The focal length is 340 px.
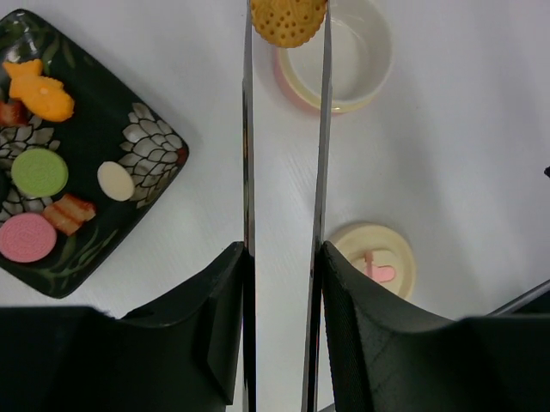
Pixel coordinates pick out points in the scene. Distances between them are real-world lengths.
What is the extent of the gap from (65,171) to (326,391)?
36.5 cm

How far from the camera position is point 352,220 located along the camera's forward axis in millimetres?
384

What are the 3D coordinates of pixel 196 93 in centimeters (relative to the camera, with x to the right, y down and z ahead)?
(-8.4, -11.5, 34.0)

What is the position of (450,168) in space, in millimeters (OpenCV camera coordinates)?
(209, -46, 406)

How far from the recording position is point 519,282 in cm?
43.9

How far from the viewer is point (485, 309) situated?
43.1 centimetres

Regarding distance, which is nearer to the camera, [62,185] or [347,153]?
[62,185]

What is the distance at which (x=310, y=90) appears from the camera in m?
0.31

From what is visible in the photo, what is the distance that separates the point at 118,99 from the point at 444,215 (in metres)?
0.38

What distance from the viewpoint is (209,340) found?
0.248 ft

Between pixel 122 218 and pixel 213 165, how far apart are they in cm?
10.2

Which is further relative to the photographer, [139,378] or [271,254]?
[271,254]

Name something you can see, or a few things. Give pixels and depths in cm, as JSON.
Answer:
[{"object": "biscuit", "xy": [288, 21], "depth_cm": 20.7}, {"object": "lunch box", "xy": [352, 51], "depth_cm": 35.3}]

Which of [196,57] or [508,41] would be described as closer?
[196,57]

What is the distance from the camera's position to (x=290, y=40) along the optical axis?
0.21 meters

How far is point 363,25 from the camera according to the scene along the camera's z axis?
1.107ft

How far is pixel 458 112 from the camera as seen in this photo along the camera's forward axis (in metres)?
0.40

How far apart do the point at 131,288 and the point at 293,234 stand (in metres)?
0.18
